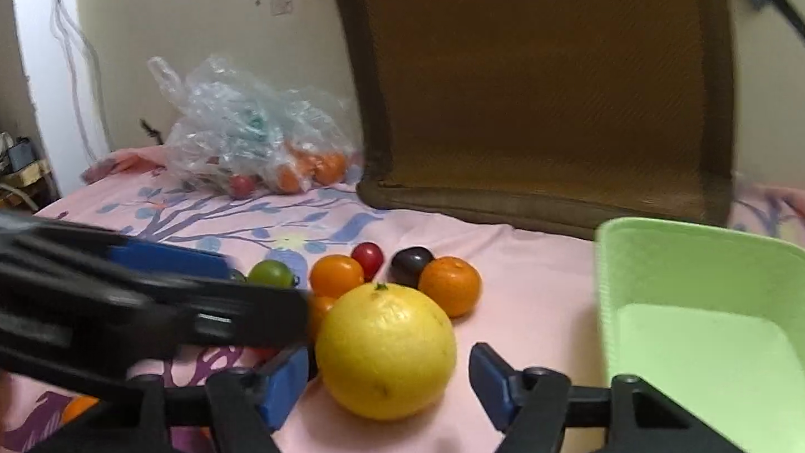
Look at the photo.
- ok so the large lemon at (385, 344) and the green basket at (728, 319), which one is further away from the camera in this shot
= green basket
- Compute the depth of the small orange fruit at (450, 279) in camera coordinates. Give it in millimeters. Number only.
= 226
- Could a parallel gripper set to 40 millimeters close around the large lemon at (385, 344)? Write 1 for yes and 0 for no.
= 0
